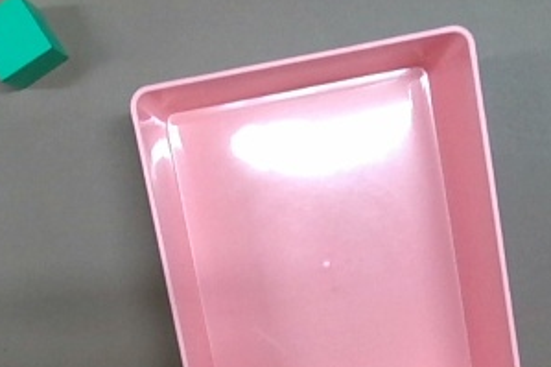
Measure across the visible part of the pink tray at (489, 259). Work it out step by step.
Physical size ≈ 24.8 cm
Edges: (171, 308), (502, 243)
Size in the image = √((502 - 171)² + (308 - 243)²) = 337 px
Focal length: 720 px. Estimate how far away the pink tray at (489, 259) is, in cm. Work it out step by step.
Distance from the camera = focal length × physical size / size in the image = 720 × 24.8 / 337 = 53.0 cm
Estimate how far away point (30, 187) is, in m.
0.608
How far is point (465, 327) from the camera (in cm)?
61.1
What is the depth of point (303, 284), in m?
0.612
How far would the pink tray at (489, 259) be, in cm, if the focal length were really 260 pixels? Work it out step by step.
Distance from the camera = focal length × physical size / size in the image = 260 × 24.8 / 337 = 19.1 cm
